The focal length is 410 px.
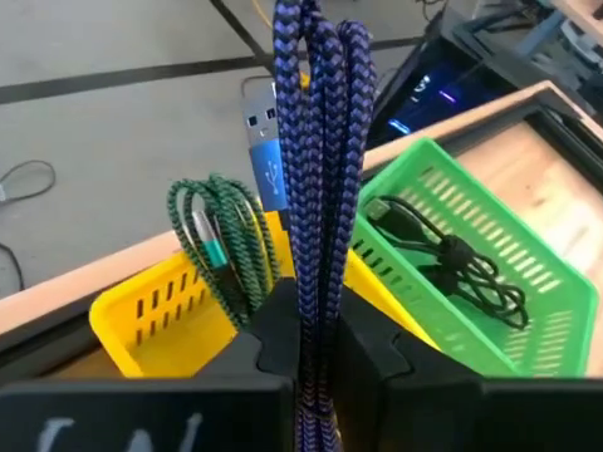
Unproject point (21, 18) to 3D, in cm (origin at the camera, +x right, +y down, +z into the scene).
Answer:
(-97.9, -72.9, 135.6)

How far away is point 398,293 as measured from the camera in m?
0.222

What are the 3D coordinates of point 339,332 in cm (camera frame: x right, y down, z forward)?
(0.8, 2.1, 8.2)

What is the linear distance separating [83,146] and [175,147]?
282 mm

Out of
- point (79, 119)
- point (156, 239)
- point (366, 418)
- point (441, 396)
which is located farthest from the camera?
point (79, 119)

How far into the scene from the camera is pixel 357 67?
7.5cm

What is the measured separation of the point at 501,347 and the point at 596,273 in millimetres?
191

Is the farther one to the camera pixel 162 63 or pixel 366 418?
pixel 162 63

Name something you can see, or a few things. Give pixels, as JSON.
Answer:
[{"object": "green cable", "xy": [226, 245]}, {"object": "blue braided cable", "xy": [318, 188]}]

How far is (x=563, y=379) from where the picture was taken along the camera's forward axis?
0.038 metres

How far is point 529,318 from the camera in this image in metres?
0.285

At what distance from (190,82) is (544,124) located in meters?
1.347

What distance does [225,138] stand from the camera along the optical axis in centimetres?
147.3

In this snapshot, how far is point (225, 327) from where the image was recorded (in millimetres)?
201

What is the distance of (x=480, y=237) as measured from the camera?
29.4 cm

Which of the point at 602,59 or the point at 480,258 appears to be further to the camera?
the point at 602,59

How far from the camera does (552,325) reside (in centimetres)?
26.7

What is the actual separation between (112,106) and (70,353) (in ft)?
4.468
